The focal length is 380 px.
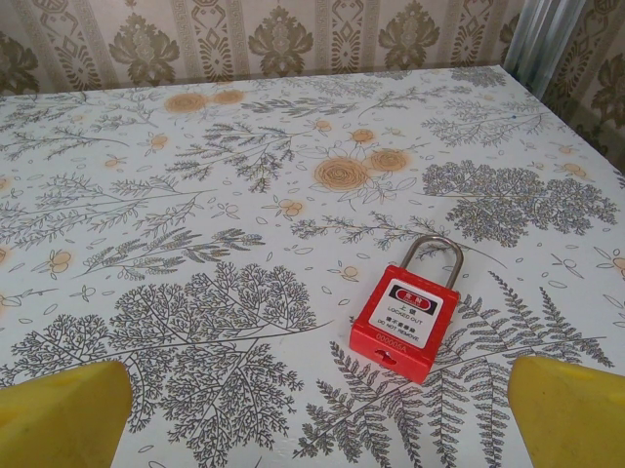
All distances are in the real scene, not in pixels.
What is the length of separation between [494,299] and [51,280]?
0.25 m

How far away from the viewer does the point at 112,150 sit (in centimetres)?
30.9

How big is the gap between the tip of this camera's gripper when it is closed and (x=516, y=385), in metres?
0.05

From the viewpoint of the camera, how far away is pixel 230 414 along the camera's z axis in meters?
0.17

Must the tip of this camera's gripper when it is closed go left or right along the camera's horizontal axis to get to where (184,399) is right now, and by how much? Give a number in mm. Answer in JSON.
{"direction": "left", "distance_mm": 61}

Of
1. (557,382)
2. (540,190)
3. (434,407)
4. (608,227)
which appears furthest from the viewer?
(540,190)

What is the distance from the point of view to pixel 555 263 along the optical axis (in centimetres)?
22.7

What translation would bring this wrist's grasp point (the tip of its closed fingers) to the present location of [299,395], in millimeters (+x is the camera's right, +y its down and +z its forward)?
(-9, 38, 80)

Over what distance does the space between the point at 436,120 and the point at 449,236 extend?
0.14 m

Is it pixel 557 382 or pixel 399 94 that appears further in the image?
pixel 399 94

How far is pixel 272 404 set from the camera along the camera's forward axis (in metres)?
0.17

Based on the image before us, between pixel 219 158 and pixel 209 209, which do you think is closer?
pixel 209 209

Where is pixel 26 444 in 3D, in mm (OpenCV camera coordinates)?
(-47, 35, 62)

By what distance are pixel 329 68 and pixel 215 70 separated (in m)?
0.13

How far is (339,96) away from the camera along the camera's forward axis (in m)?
0.37

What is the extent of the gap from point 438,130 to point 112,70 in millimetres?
340

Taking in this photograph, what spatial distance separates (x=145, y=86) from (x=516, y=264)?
0.40m

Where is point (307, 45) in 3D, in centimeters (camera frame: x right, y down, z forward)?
(-0.9, -20.4, 41.1)

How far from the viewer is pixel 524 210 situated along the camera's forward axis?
26.0 cm

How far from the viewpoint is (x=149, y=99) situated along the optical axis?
0.37m

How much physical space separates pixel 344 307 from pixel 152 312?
10.3 cm

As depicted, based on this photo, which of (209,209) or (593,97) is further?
(593,97)

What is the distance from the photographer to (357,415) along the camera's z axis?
16.7 cm

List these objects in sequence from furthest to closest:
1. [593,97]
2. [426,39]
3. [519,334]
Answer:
[426,39] → [593,97] → [519,334]

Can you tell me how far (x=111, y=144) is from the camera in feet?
1.03

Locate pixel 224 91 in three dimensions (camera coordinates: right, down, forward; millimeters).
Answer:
(-91, -143, 381)

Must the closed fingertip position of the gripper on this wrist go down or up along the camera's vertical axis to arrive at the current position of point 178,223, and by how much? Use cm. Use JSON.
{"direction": "up", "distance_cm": 4.2}
